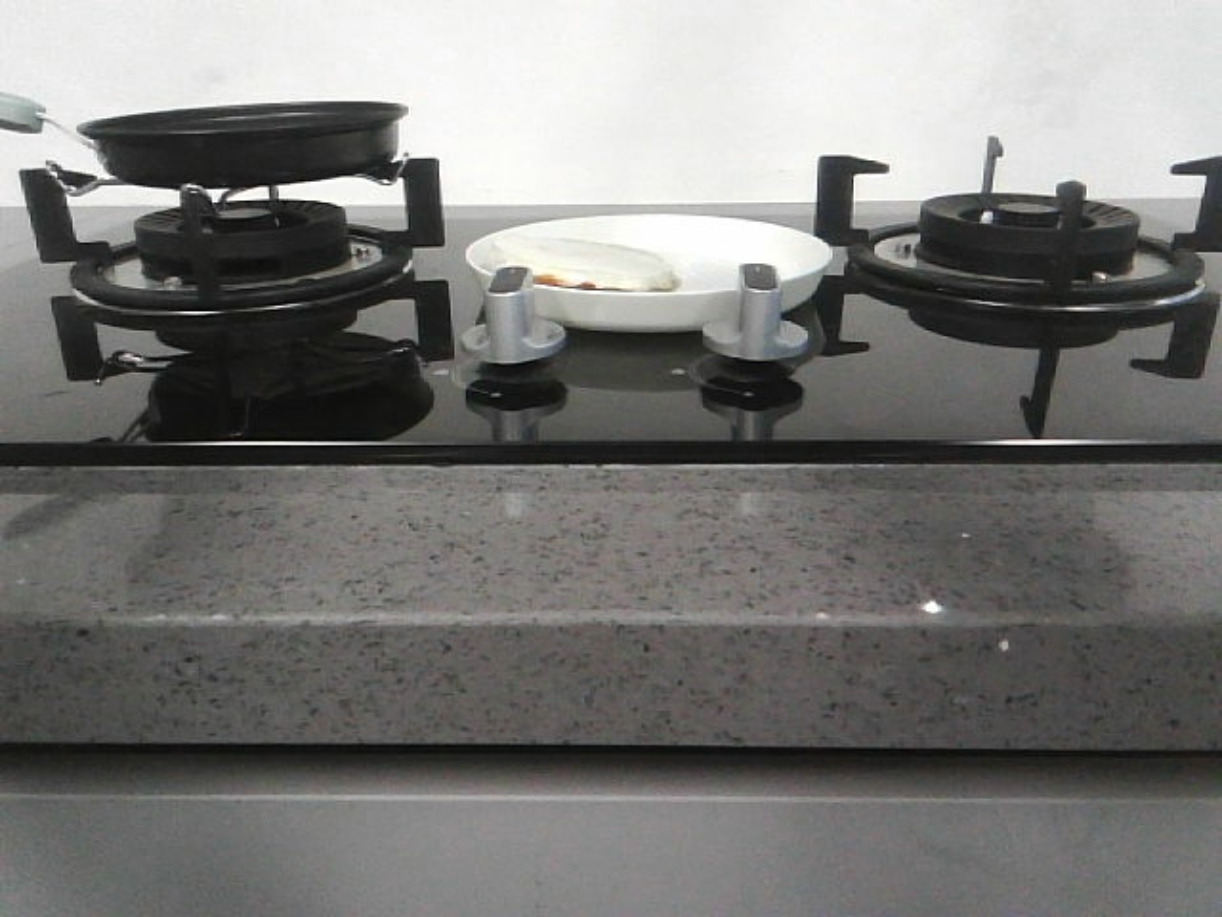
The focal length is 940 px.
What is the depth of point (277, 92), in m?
0.763
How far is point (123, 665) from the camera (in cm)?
23.8
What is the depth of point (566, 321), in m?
0.411
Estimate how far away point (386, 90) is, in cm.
75.6
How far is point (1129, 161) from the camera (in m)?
0.766
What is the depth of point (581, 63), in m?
0.748
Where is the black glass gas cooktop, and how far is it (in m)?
(627, 384), 0.411 m
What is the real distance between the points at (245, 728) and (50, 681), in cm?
5.0
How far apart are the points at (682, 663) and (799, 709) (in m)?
0.033
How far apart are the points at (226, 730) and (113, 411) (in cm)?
72.8
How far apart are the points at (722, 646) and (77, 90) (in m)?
0.785
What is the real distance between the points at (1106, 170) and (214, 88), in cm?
72.9
